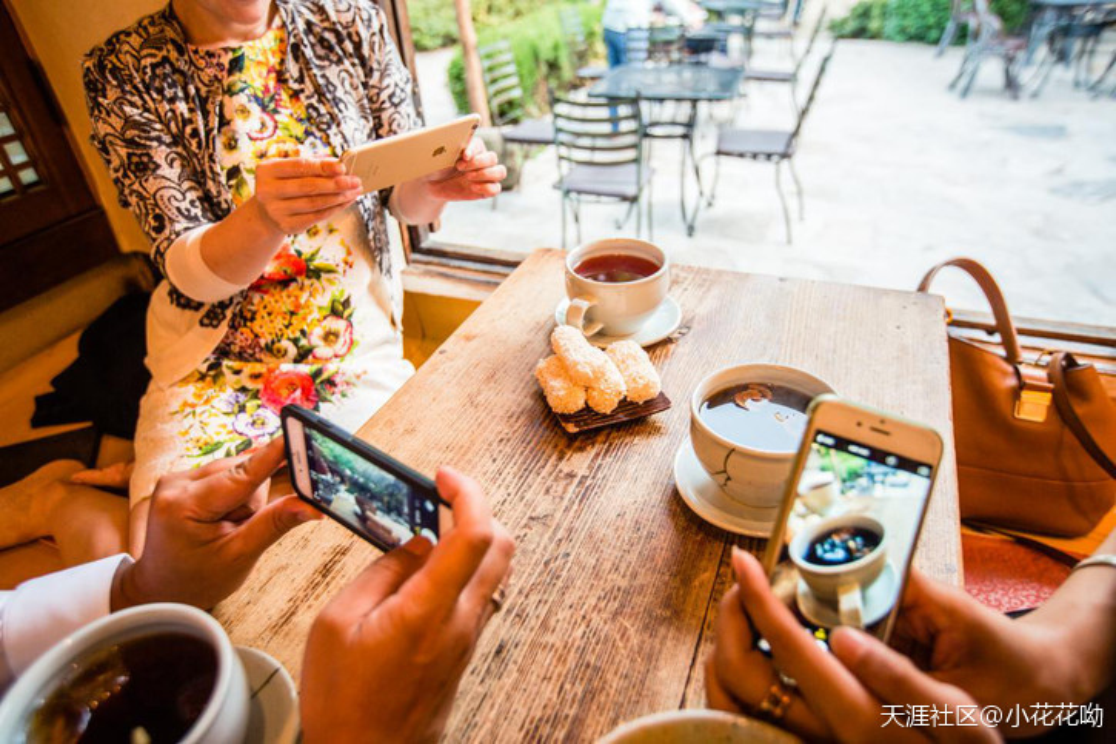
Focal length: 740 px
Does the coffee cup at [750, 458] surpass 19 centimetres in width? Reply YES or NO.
NO
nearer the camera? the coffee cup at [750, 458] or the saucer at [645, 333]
Pretty sure it's the coffee cup.
